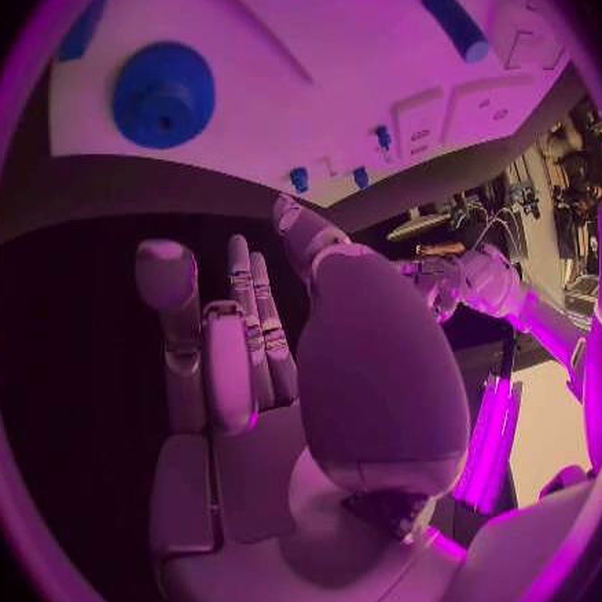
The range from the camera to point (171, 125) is 2.8 in.
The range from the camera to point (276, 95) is 3.9 in.
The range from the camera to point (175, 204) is 7.5 in.
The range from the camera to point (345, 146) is 7.2 in.
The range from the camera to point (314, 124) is 5.5 in.
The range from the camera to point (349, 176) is 10.2 in.
